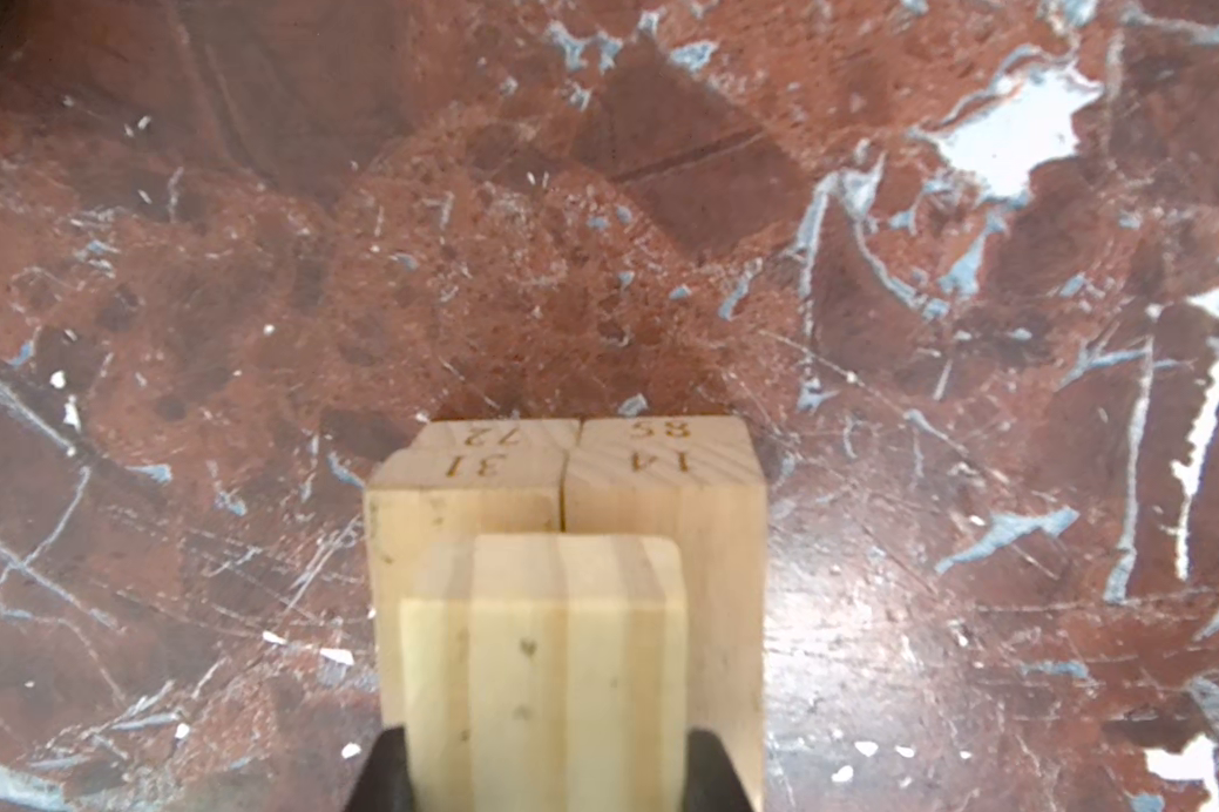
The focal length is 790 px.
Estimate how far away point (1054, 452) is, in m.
0.12
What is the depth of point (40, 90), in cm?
12.2
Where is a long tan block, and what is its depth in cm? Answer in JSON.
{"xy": [544, 636], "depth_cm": 7.8}
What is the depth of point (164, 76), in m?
0.12
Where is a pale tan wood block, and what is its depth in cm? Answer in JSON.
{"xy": [442, 494], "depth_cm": 9.8}
